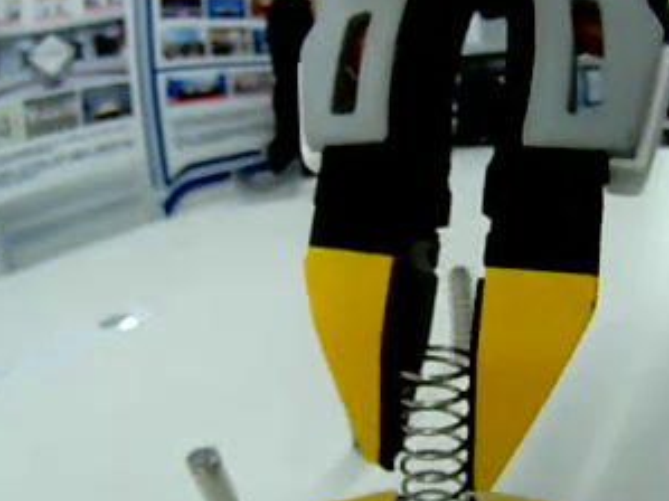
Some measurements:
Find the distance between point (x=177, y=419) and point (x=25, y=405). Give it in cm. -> They're about 15.4cm apart.
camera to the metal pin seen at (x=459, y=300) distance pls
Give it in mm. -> It's about 275mm away.
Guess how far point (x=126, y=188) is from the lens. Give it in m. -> 1.058m or so.
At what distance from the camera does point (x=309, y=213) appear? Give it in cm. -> 85.2cm.
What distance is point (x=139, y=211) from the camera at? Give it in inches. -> I'd estimate 42.7in.
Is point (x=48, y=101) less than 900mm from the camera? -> no
